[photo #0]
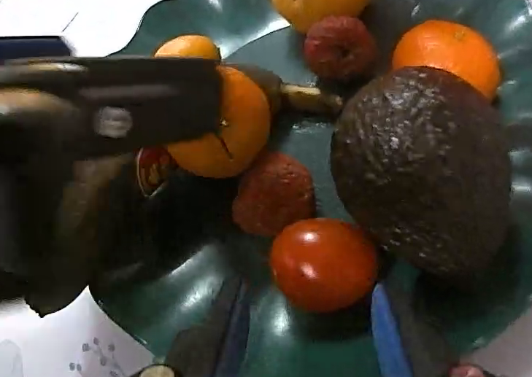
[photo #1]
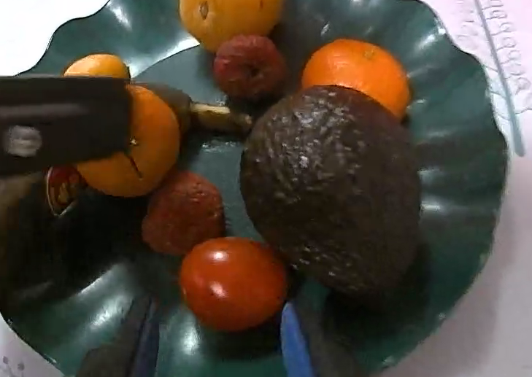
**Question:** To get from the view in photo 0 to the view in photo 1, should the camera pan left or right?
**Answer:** right

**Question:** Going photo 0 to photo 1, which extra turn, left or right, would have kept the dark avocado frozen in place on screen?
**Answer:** left

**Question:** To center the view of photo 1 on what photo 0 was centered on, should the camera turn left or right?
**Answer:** left

